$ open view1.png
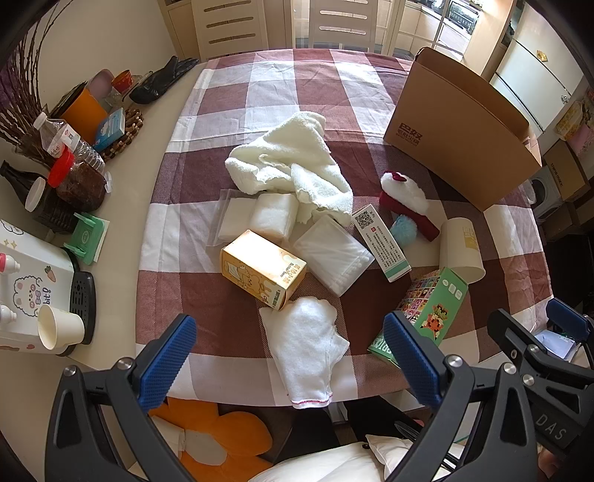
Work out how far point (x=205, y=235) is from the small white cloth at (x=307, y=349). About 19.9 centimeters.
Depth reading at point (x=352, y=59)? About 43.8 centimeters.
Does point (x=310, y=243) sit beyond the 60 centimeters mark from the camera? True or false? False.
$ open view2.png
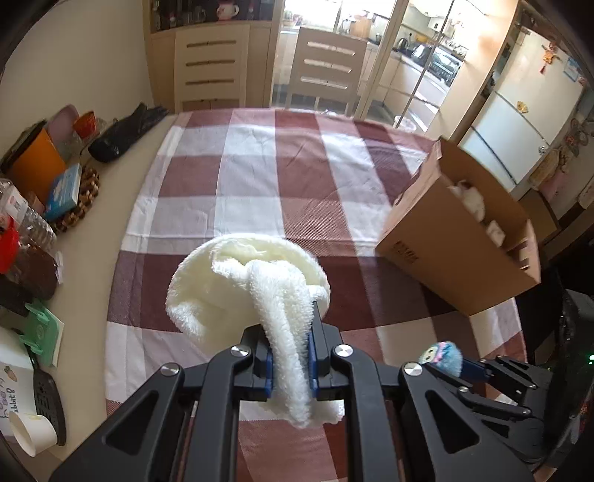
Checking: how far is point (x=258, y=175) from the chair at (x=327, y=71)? About 96.8 centimeters.
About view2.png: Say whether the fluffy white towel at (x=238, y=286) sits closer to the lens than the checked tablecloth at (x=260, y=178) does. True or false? True.
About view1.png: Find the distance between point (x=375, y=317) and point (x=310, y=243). About 12.3 centimeters.
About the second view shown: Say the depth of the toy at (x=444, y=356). About 14.0 centimeters.
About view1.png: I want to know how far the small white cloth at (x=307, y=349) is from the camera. About 22.6 centimeters.
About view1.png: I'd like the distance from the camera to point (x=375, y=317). About 26.2 centimeters.
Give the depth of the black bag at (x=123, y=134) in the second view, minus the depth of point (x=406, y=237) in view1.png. 10.0 centimeters.
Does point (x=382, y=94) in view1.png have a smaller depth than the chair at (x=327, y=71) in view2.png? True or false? True.
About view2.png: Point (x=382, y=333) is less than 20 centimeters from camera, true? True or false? False.
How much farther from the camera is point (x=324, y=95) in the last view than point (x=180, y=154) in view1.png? 67.1 centimeters.
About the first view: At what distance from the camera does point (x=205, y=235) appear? About 30.0 centimeters.
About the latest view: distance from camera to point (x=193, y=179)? About 35.6 centimeters.
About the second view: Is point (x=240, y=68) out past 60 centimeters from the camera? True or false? True.
